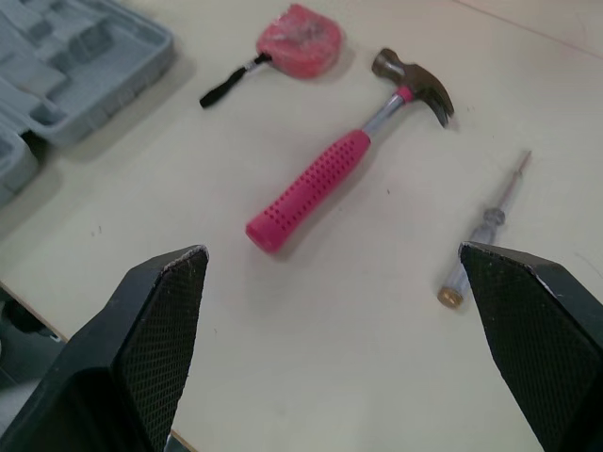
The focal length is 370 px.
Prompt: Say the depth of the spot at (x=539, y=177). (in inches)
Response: 9.5 in.

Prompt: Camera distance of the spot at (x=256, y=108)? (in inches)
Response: 10.4 in.

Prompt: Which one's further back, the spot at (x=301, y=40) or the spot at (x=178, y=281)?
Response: The spot at (x=301, y=40).

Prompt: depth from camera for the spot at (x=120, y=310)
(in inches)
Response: 2.6 in.

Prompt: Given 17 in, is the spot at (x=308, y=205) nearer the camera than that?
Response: Yes.

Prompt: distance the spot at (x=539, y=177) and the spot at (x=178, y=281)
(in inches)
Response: 9.7 in.

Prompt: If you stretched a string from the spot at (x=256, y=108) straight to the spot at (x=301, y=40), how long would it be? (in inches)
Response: 2.8 in.

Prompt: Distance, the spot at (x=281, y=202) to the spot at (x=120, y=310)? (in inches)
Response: 6.2 in.

